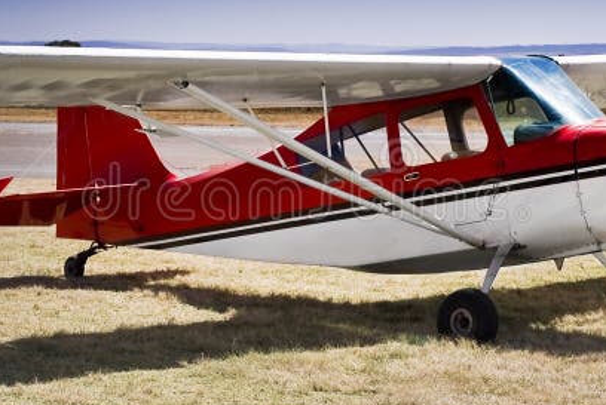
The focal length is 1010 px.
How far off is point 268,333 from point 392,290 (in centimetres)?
253

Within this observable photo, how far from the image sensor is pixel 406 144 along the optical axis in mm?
8964

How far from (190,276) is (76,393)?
4896 mm

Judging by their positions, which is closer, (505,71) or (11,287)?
(505,71)

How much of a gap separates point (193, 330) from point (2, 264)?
163 inches

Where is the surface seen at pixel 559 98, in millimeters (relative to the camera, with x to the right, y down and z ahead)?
(2160, -877, 8498)

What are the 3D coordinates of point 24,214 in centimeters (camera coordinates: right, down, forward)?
(-280, 12, 1019)

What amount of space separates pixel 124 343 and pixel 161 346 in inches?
12.4

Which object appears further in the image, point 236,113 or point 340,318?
point 340,318

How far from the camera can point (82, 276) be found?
441 inches

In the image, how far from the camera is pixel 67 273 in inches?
441

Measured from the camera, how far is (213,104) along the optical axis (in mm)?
8064

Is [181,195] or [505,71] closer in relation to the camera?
[505,71]

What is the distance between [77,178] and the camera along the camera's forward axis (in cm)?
1091

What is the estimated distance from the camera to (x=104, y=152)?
1082 centimetres

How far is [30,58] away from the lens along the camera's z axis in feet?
22.0

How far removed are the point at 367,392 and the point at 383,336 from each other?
5.67ft

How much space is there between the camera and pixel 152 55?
7370 mm

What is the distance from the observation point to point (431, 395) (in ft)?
21.7

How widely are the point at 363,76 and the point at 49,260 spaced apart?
567 cm

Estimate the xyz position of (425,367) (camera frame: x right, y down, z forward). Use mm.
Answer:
(883, 1187, 7318)
